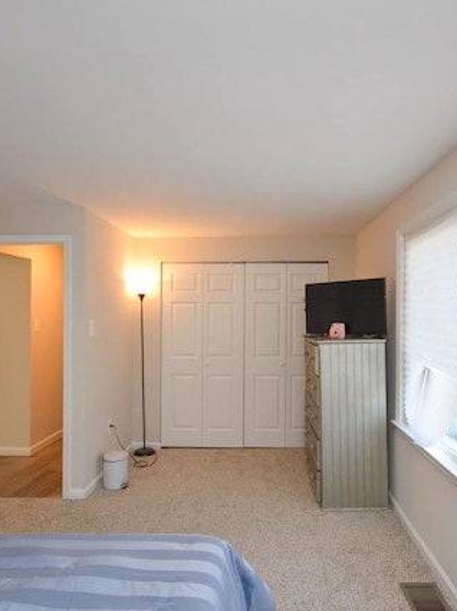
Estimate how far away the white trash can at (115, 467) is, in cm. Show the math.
Edges: (115, 449), (115, 490)
Physical span ≈ 35.9 cm
Span in the image = 490 - 449 = 41 px
Focal length ≈ 380 px
Distance from the camera = focal length * physical span / span in the image = 380 * 35.9 / 41 = 332.7 cm
